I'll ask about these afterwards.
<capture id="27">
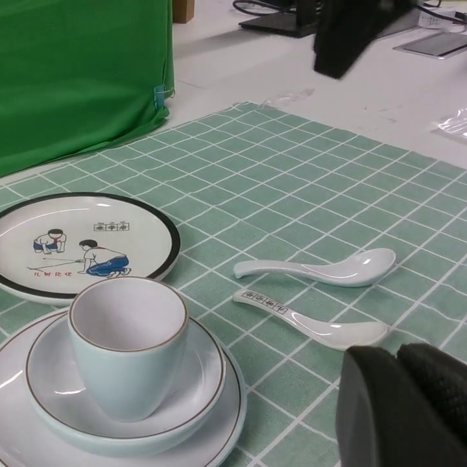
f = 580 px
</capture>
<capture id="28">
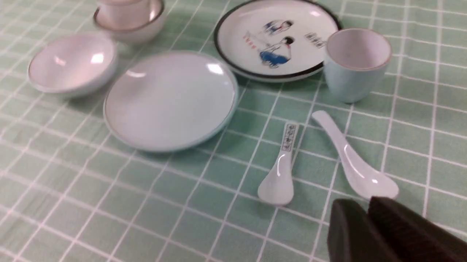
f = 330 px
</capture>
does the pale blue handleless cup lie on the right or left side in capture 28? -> Right.
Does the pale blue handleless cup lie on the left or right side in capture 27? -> Left.
